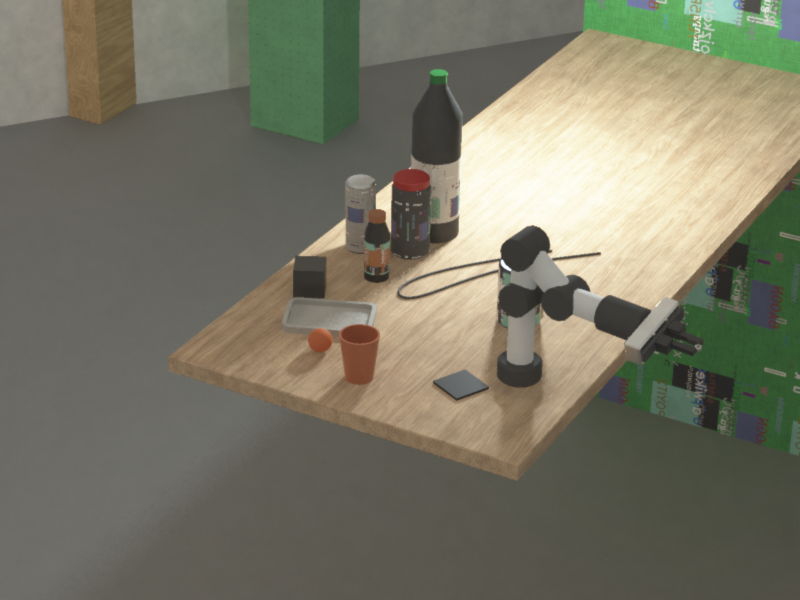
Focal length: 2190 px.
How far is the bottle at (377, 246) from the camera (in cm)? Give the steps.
True size ≈ 13.1 cm
Edges: (377, 209), (377, 282)
Size in pixels = 282 - 209 = 73 px
Distance from the camera = focal length · true size / size in pixels = 2190 · 13.1 / 73 = 393.0 cm
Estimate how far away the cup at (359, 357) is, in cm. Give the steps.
True size ≈ 9.6 cm
Edges: (359, 324), (359, 384)
Size in pixels = 384 - 324 = 60 px
Distance from the camera = focal length · true size / size in pixels = 2190 · 9.6 / 60 = 350.4 cm
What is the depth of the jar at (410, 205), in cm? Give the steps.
True size ≈ 15.9 cm
Edges: (410, 259), (411, 169)
Size in pixels = √((411 - 410)² + (259 - 169)²) = 90 px
Distance from the camera = focal length · true size / size in pixels = 2190 · 15.9 / 90 = 386.9 cm
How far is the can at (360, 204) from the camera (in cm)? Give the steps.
True size ≈ 14.0 cm
Edges: (359, 253), (361, 175)
Size in pixels = √((361 - 359)² + (253 - 175)²) = 78 px
Distance from the camera = focal length · true size / size in pixels = 2190 · 14.0 / 78 = 393.1 cm
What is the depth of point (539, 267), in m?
3.38
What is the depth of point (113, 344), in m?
5.40
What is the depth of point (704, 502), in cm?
484.0
